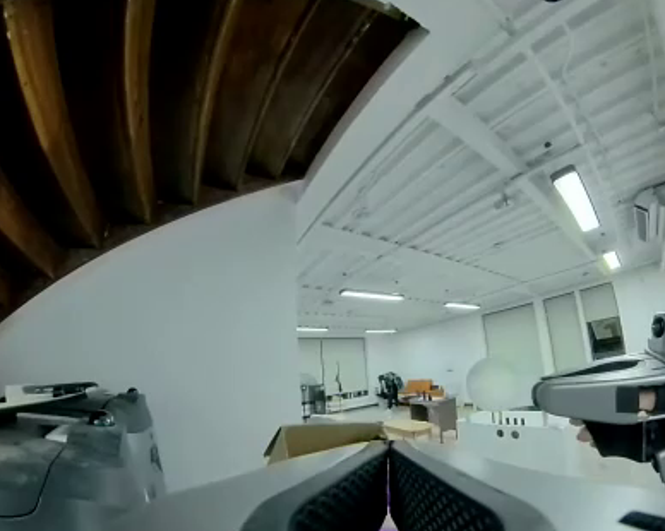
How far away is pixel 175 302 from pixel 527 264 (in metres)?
4.380

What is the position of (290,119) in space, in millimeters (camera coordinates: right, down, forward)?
(-235, -769, 1328)

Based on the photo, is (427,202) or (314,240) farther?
(314,240)

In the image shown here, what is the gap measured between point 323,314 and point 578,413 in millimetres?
4397

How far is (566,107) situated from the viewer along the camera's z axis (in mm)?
960

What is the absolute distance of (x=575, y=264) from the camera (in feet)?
10.455

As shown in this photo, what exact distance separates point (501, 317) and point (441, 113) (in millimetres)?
4636

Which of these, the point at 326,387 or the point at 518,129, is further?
the point at 326,387

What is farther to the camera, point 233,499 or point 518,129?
point 518,129

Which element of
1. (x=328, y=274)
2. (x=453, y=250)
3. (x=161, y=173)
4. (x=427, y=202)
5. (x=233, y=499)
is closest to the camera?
(x=233, y=499)

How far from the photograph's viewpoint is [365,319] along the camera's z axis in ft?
15.107

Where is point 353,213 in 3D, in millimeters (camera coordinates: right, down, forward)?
(200, -513, 2541)

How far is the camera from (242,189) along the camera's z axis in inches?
63.55

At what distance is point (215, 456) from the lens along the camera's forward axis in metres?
1.148

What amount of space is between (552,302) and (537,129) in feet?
13.565

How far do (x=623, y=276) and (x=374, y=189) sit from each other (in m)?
4.871

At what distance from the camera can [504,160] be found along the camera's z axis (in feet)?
4.840

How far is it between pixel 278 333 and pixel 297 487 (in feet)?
5.303

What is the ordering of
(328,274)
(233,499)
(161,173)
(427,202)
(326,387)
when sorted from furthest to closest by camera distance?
(326,387) > (328,274) > (427,202) > (161,173) > (233,499)

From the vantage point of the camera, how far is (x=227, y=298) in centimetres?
147.8

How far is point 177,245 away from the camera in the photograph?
1.396m

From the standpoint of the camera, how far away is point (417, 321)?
16.295ft

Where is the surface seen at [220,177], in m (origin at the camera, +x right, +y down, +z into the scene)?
(-0.655, -0.520, 1.498)
